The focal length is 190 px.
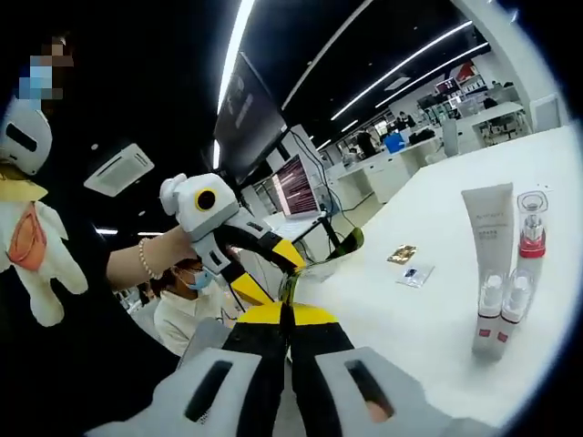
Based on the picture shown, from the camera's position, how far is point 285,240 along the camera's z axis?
210mm

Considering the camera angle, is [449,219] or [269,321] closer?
[269,321]

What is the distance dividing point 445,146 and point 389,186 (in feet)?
4.06

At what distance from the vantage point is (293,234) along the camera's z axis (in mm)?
696

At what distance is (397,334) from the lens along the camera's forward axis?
0.23 m

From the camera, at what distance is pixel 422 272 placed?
313mm

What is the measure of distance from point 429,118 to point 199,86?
17.869 feet

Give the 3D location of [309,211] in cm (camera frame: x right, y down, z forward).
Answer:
(8.1, -3.1, 76.0)

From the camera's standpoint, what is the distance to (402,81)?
3808 mm

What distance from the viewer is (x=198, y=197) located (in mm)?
198

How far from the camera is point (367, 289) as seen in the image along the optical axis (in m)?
0.38

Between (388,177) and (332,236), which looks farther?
(388,177)

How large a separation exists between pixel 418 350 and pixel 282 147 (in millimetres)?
848

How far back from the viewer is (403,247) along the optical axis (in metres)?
0.44

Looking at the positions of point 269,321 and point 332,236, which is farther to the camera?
point 332,236

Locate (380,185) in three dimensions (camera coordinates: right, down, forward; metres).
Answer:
(1.466, -0.549, 2.810)

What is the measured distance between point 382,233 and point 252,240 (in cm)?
50.8
